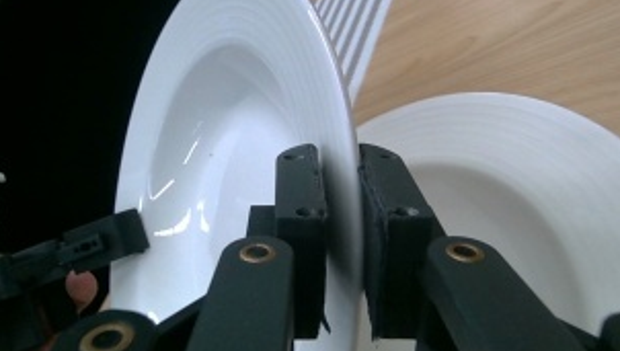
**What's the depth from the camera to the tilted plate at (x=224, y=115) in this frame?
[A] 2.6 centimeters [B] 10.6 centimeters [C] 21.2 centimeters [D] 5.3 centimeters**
[C]

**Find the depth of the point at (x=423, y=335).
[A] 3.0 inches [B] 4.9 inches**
[A]

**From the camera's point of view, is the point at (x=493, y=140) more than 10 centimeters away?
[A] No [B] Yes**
[B]

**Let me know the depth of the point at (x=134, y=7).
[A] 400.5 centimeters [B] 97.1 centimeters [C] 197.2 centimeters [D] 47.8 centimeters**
[B]

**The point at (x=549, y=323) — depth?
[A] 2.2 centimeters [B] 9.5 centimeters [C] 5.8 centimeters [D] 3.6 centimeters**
[C]

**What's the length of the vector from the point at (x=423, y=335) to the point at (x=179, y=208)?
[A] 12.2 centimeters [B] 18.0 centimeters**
[B]

